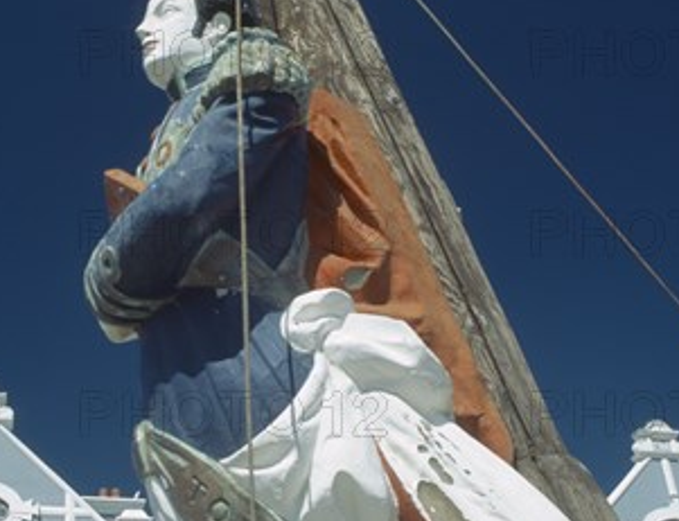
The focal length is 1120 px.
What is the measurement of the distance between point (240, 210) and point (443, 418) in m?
0.79

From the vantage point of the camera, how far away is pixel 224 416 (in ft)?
9.50

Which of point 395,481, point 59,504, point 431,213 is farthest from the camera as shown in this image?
point 59,504

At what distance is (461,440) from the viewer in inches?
110

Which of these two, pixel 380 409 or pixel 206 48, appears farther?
pixel 206 48

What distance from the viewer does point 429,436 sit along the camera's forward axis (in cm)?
279

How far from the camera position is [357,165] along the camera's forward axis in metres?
3.28

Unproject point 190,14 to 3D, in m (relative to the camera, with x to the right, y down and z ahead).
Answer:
(-0.51, -0.84, 3.92)

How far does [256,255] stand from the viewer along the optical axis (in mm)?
3164

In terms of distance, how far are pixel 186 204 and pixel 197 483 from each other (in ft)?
2.51

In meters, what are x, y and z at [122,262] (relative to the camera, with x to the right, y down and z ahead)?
(-0.60, 0.01, 3.11)

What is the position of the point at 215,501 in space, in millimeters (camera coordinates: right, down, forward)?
(-310, 601, 2754)

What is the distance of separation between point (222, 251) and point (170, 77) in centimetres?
97

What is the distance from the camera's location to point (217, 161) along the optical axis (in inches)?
122

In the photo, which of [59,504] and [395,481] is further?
[59,504]

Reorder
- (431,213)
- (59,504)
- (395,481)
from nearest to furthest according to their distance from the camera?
(395,481) → (431,213) → (59,504)

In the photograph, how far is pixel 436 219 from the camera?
10.9ft

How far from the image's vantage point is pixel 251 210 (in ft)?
10.4

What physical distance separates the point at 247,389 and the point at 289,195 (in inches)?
29.8

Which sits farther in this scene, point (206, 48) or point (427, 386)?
point (206, 48)

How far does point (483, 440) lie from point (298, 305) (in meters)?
0.60

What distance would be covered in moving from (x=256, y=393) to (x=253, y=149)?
70cm

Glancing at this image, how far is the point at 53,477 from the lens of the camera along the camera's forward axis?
1981cm
